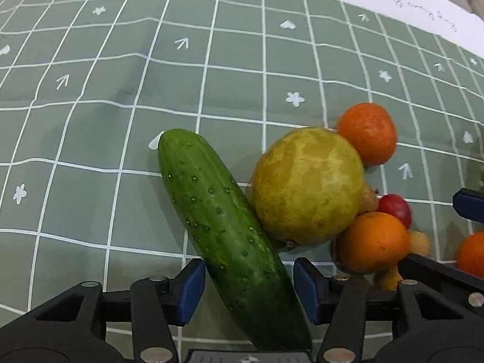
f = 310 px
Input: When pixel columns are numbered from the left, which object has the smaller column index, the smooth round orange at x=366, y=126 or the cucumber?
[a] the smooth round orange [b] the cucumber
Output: b
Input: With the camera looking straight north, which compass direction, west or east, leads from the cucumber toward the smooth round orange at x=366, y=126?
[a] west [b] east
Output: b
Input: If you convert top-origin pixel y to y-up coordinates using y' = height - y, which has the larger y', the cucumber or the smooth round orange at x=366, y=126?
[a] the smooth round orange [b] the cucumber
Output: a
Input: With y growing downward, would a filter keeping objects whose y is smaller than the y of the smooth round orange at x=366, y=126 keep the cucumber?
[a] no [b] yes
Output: a
